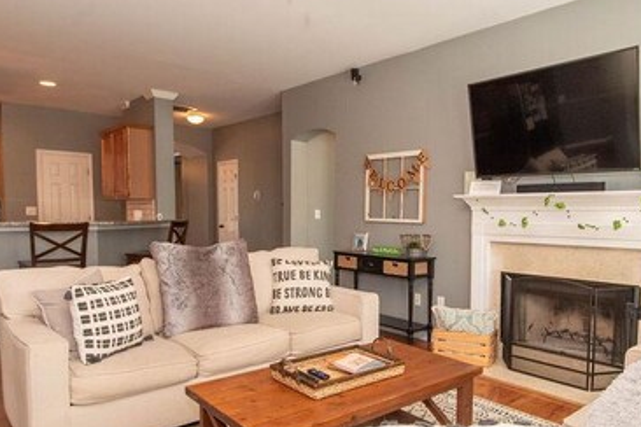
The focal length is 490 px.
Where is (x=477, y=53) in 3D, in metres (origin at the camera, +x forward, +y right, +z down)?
(3.87, 1.27, -1.27)

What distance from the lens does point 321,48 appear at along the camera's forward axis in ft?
14.6

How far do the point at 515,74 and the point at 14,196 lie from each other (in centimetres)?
673

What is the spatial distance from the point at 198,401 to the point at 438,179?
2.87 metres

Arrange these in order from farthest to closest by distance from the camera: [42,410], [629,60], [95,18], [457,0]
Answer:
[95,18] > [457,0] > [629,60] > [42,410]

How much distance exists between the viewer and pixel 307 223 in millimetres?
6212

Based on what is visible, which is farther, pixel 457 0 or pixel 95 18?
pixel 95 18

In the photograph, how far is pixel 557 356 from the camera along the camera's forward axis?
336 cm

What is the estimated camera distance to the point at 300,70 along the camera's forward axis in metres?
5.21

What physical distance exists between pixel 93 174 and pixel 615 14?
7110 mm

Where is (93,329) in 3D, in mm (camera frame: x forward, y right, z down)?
(2524, -1074, 568)

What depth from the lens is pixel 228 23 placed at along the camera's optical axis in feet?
13.0

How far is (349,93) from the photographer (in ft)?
16.9

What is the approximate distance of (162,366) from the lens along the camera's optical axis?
252cm

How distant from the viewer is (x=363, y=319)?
3.36 meters

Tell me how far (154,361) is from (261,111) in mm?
5242

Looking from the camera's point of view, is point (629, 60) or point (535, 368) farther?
point (535, 368)

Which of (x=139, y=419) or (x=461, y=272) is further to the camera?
(x=461, y=272)

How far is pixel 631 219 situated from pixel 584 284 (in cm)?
52

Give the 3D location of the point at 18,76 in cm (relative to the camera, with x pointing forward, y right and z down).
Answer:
(575, -314, -144)

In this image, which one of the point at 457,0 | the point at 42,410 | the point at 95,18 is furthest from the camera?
the point at 95,18

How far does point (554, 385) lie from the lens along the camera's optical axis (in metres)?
3.11

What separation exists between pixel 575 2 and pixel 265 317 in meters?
2.98
